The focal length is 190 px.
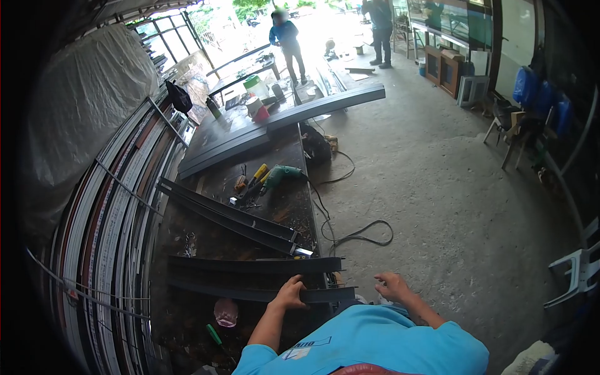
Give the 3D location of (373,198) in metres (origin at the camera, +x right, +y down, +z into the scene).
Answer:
(0.479, 0.123, 1.596)

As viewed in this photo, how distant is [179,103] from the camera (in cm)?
192.1

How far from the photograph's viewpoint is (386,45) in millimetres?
2702

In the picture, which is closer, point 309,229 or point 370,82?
point 309,229

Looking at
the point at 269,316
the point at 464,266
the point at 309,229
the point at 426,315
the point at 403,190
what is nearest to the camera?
the point at 426,315

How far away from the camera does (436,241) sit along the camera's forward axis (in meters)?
1.234

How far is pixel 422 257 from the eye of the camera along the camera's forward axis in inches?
47.92

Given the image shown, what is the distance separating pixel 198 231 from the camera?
91.3cm

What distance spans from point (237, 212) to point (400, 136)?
177.2cm

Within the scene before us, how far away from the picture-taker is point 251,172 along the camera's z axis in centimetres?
107.6

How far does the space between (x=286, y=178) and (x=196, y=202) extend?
0.651m

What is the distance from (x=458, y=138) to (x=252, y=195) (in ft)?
6.892

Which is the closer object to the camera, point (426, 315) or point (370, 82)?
point (426, 315)

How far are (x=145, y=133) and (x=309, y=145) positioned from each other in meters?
1.919

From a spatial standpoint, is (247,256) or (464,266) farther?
(464,266)

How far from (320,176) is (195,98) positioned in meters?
3.932

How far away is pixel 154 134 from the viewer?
1.522 meters

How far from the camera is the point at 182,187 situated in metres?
1.240

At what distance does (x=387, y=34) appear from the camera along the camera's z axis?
2514 mm

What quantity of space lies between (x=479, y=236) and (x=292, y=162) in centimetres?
156.7

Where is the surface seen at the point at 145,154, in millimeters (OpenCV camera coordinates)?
(-1771, -306, 1368)

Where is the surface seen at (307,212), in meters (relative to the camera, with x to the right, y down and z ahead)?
(-0.041, 0.119, 0.801)

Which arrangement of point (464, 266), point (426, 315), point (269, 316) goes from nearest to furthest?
point (426, 315)
point (269, 316)
point (464, 266)
